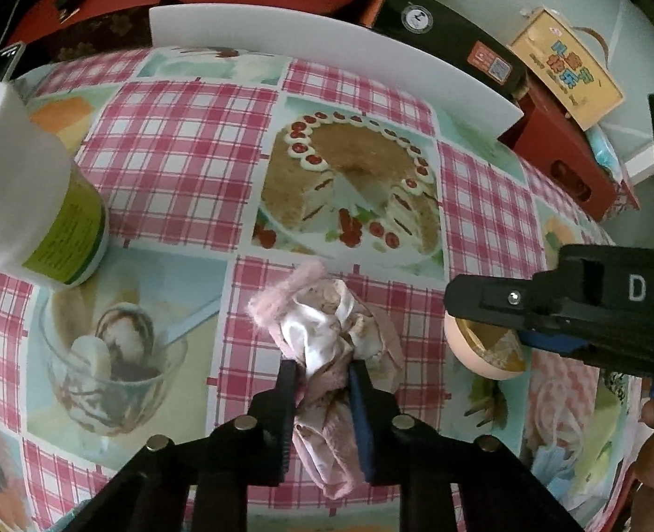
- dist pixel x=530, y=451 to pixel x=378, y=332, in centimeters?
- approx 15.7 cm
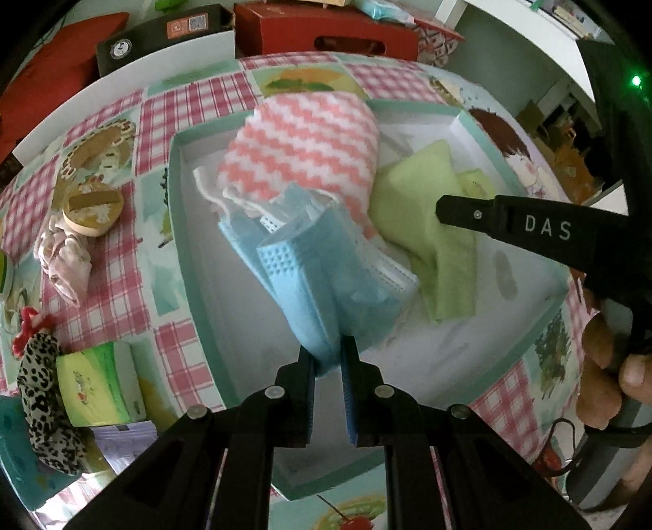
- dist pixel x=120, y=316 to pixel x=124, y=178, in centimeters?
- approx 11.5 cm
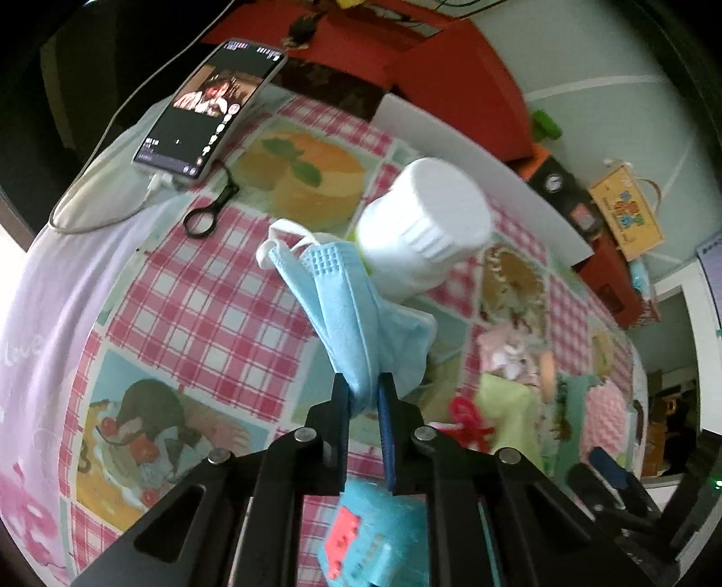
- dist pixel x=581, y=389 to pixel x=476, y=346, in centimeters?
- approx 15.8 cm
